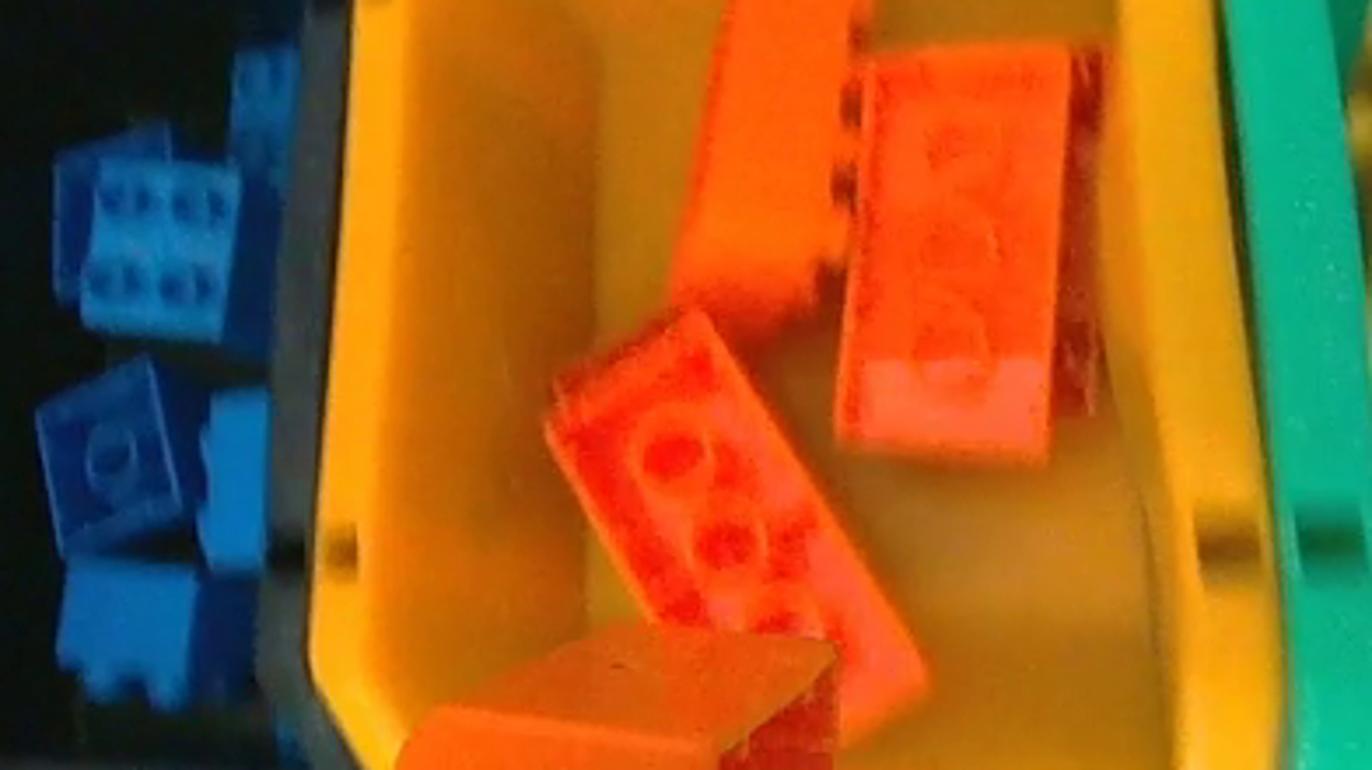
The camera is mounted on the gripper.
**Question:** Would the gripper, opening to 71 mm, be too small for the orange brick seen at (960, 176)?
**Answer:** no

**Question:** Answer up or down. In the frame, which way is the blue brick seen at (120, 439) from the orange brick seen at (960, 176)?
**Answer:** down

**Question:** To bring the orange brick seen at (960, 176) to the blue lego seen at (159, 631), is the motion to the right or to the left in the image?
**Answer:** left

**Question:** Looking at the picture, would you say the orange brick seen at (960, 176) is left or right of the blue brick seen at (120, 439)?
**Answer:** right

